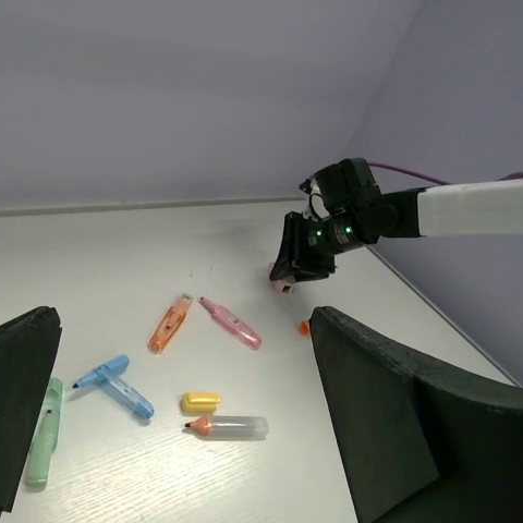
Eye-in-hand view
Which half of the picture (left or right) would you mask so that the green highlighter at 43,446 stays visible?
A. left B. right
B

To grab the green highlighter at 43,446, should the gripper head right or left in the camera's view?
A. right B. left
B

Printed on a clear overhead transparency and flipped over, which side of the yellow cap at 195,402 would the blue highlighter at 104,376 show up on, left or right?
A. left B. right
B

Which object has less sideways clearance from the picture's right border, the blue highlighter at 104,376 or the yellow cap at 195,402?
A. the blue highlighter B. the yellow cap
B

